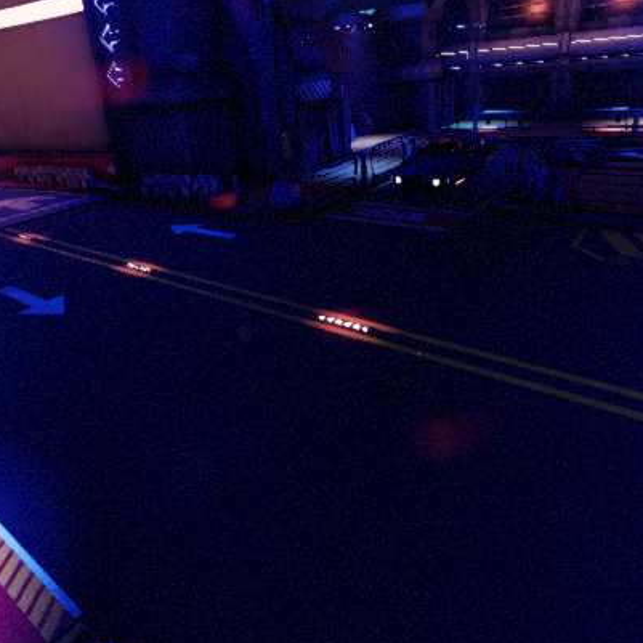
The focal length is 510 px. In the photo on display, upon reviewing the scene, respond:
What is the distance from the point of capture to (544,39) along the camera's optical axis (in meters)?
28.5

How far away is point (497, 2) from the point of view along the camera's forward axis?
97.6 feet

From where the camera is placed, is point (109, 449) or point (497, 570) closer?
point (497, 570)

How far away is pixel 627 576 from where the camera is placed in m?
5.26

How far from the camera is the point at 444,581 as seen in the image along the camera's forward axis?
17.2 ft

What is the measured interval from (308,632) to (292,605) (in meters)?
0.28

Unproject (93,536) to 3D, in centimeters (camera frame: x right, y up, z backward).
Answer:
(-250, -229, -573)

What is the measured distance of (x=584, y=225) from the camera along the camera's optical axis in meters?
13.9

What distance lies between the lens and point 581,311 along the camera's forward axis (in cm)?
970

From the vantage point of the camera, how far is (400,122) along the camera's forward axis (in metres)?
31.1

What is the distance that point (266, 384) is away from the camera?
8.12 m

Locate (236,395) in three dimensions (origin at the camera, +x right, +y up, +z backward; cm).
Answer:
(-132, -106, -790)

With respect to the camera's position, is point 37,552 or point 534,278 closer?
point 37,552

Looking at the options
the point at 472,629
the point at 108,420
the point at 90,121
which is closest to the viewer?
the point at 472,629

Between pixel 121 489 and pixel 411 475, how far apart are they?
3450 mm

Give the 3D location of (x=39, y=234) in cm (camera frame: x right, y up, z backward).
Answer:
(-961, 296, -1636)

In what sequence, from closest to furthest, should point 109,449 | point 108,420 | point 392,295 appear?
1. point 109,449
2. point 108,420
3. point 392,295

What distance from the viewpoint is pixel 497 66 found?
100 feet

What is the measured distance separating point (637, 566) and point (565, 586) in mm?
736

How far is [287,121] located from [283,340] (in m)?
13.2

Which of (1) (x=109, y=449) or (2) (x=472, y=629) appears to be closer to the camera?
(2) (x=472, y=629)

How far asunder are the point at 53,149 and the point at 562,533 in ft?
91.0

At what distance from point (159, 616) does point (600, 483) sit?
477 cm
